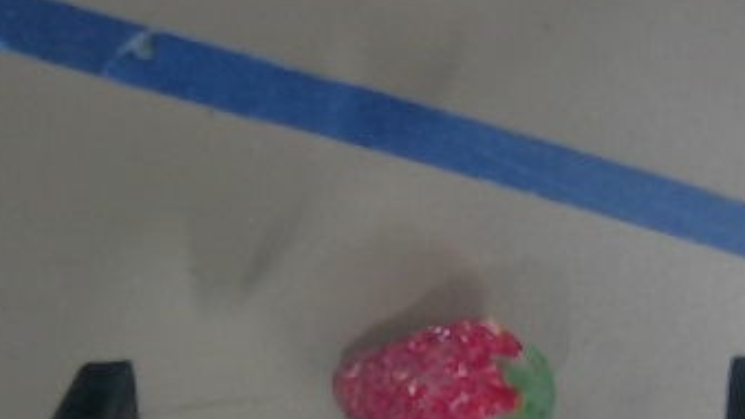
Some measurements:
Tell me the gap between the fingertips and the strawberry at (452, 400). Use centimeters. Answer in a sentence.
Measured at the fingertips, my distance to the strawberry at (452, 400) is 0.4 centimeters.

